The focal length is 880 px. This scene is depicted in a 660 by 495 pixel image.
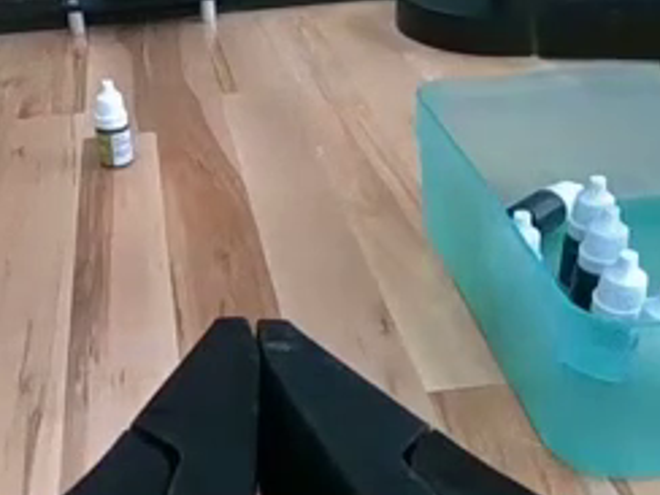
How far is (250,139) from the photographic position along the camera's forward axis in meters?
0.515

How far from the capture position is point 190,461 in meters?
0.068

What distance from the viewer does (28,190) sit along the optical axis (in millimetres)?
462

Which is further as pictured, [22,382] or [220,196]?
[220,196]

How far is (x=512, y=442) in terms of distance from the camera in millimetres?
311

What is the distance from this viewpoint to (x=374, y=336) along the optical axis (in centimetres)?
35.8

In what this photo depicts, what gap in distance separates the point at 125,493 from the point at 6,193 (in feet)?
1.411

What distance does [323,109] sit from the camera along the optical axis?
548 millimetres

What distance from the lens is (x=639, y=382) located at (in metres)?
0.277

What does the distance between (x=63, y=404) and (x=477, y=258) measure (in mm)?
166

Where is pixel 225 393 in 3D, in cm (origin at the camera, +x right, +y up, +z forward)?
(-1.0, -1.4, 8.2)

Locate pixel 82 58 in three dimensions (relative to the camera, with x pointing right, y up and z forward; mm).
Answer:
(-187, 143, 640)

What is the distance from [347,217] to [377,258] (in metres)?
0.039

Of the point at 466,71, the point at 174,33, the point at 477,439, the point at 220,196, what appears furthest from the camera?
the point at 174,33

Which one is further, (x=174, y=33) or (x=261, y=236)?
(x=174, y=33)

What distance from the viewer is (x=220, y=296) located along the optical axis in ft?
1.246

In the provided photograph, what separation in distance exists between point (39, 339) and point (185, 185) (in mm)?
141

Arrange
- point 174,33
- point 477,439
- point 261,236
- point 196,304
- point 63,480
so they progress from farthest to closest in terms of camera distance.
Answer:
1. point 174,33
2. point 261,236
3. point 196,304
4. point 477,439
5. point 63,480

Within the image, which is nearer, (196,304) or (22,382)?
(22,382)

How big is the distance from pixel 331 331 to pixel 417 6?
0.360 metres

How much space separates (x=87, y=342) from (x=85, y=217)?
0.105m

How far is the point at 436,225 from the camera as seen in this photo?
40.6 centimetres

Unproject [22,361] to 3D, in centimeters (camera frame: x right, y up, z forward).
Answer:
(-12.2, -4.6, 33.9)
